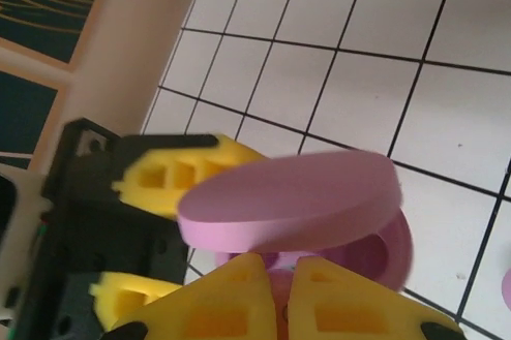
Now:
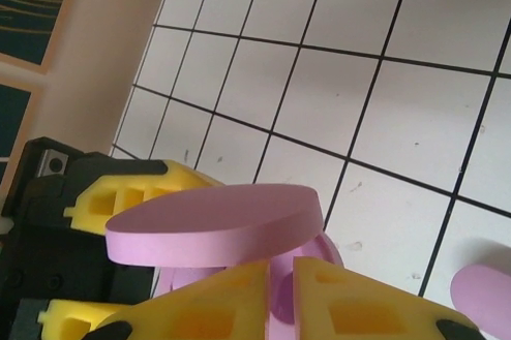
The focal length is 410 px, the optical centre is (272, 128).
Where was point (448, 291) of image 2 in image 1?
[499, 290]
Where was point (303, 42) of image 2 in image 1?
[340, 46]
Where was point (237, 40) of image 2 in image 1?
[270, 44]
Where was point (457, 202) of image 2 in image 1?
[504, 202]
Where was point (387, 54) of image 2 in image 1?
[428, 58]
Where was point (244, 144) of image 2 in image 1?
[277, 145]
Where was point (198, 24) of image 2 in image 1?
[228, 28]
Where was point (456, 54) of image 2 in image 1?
[500, 58]
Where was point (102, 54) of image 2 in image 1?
[128, 55]
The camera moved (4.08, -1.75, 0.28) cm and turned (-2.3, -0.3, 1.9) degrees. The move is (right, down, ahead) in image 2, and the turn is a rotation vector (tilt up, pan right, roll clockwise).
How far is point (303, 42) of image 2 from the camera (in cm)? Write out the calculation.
Match in image 1: (340, 46)
Lens distortion: small
With the camera's turn undone = (340, 46) rotated by (2.3, 0.3, -1.9) degrees = (340, 26)
Parallax in x = 340 − 303 = 37 px
Pixels from centre = 340 − 272 = 68 px
Depth = (focal length × move right − pixels from centre × move ahead) / parallax = (410 × 4.08 − 68 × 0.28) / 37 = (1672.8 − 19.04) / 37 = 1653.76 / 37 = 44.7 cm
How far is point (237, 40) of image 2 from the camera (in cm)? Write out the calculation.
Match in image 1: (270, 44)
Lens distortion: small
With the camera's turn undone = (270, 44) rotated by (2.3, 0.3, -1.9) degrees = (269, 27)
Parallax in x = 269 − 237 = 32 px
Pixels from centre = 269 − 272 = -3 px
Depth = (focal length × move right − pixels from centre × move ahead) / parallax = (410 × 4.08 − (-3) × 0.28) / 32 = (1672.8 − (-0.84)) / 32 = 1673.64 / 32 = 52.3 cm
